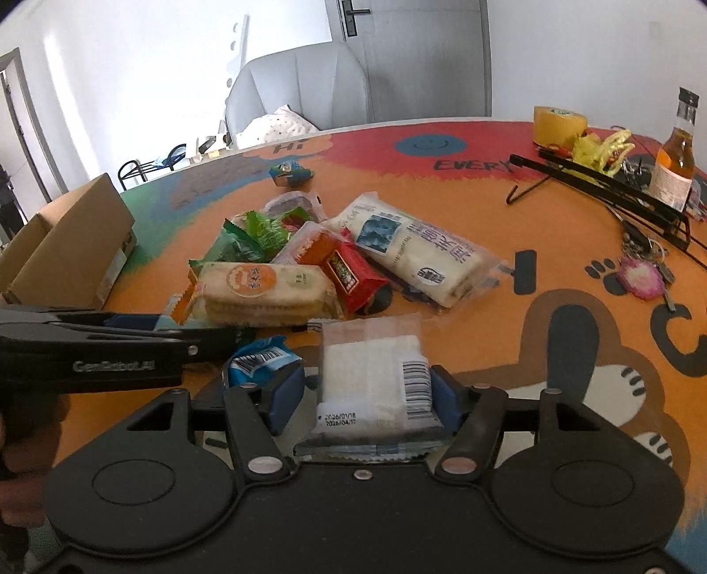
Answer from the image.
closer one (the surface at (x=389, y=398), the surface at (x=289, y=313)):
The surface at (x=389, y=398).
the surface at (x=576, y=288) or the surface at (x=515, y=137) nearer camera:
The surface at (x=576, y=288).
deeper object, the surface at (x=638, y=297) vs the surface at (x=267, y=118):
The surface at (x=267, y=118).
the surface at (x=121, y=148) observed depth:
181.8 cm.
